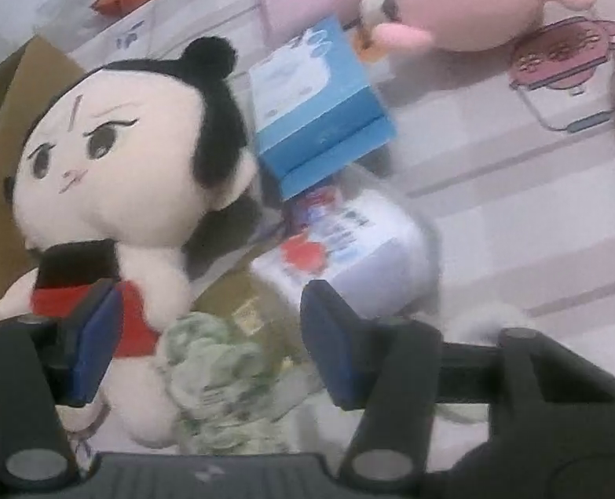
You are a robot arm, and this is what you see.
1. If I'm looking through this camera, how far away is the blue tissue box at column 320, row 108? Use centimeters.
30.8 cm
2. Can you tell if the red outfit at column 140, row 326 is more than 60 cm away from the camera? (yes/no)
no
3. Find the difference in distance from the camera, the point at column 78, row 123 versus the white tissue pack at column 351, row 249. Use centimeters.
6.5 cm
